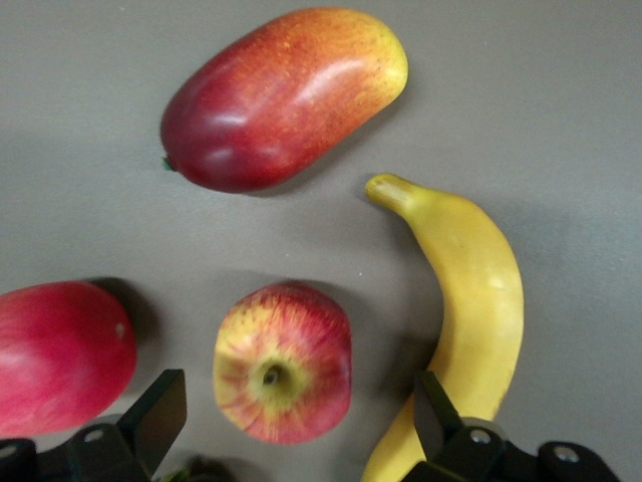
Work out how the tool tip must move in its own frame to touch the plain red fruit located at (55, 355).
A: 11 cm to the left, 1 cm up, 1 cm forward
B: 11 cm to the right, 1 cm up, 1 cm forward
A
